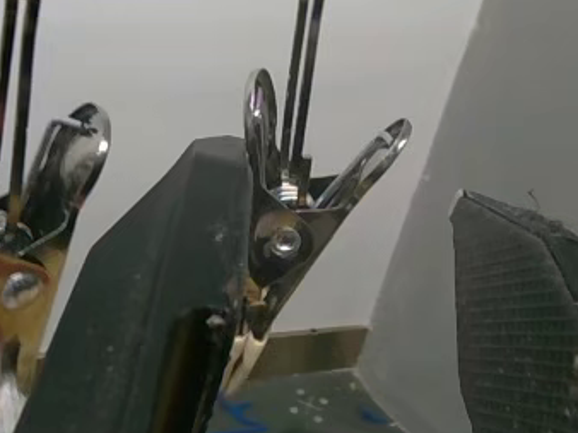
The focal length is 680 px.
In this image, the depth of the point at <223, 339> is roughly 0.07 meters.
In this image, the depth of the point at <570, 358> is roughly 0.07 meters.
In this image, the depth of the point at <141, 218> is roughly 0.08 meters.
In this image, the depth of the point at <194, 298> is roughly 0.07 meters.
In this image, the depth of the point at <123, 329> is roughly 0.06 meters.
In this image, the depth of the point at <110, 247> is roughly 0.08 meters.
